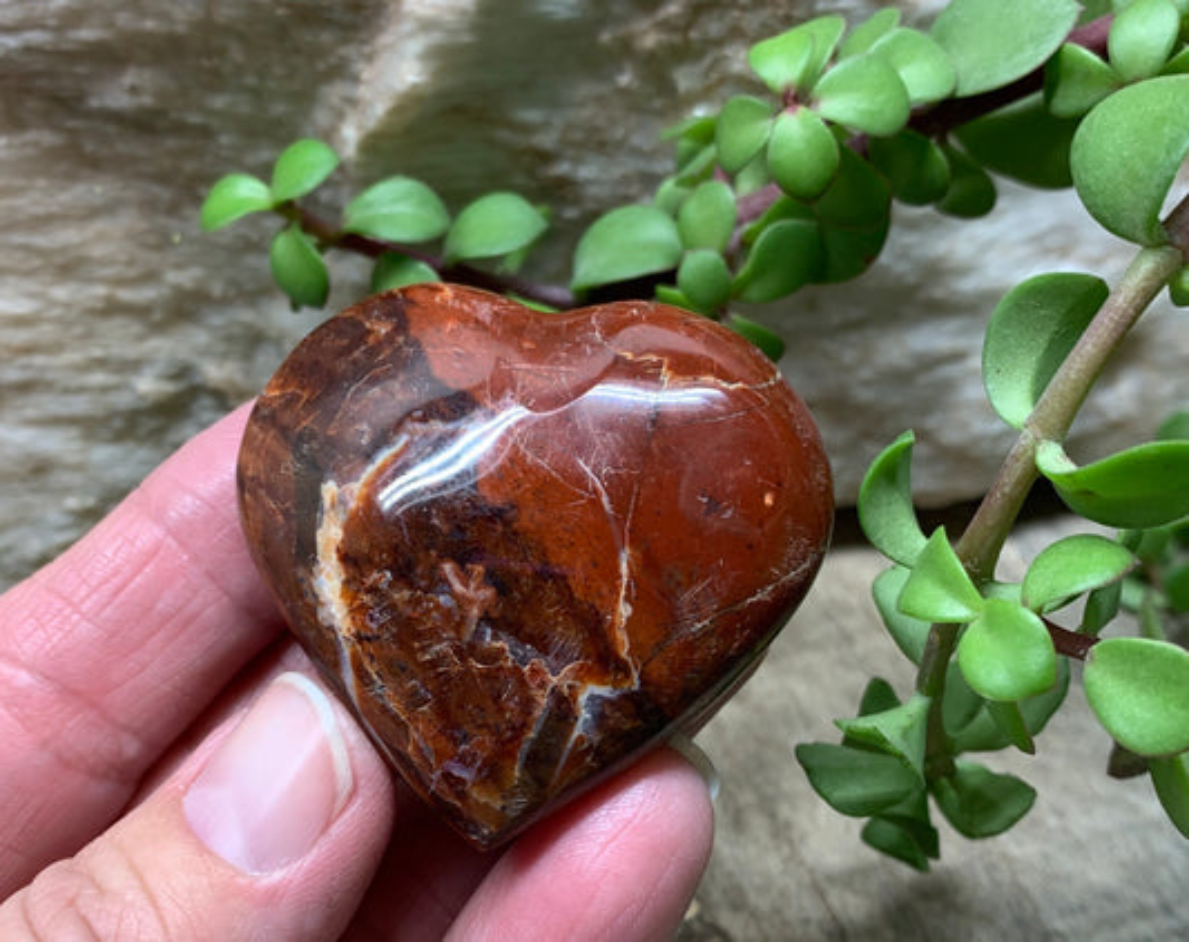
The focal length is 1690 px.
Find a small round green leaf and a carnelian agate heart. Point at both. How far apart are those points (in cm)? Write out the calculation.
Small round green leaf: pixel (1036, 338), depth ≈ 15.2 cm
Carnelian agate heart: pixel (529, 532), depth ≈ 15.1 cm
Gap in the image plane ≈ 4.9 cm
Depth gap = 15.2 - 15.1 = 0.1 cm
Distance = sqrt(gap in the image plane^2 + depth gap^2) = sqrt(4.9^2 + 0.1^2) = 4.9 cm
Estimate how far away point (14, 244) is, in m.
0.22
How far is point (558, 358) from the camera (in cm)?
15.7
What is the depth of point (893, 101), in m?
0.16
